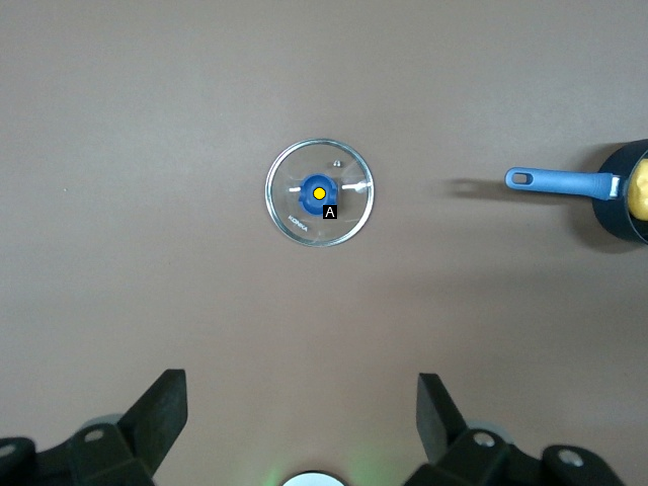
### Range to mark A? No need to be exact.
Looks like 23 inches.

